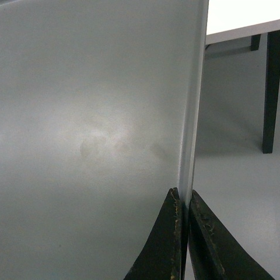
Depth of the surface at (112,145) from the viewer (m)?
0.123 m
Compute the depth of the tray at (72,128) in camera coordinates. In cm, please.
13.5 cm
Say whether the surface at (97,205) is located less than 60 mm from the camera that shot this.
no
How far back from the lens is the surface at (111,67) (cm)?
13.7 cm
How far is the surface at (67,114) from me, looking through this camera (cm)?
14.0 cm
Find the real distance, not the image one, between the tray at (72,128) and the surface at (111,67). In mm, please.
42 mm
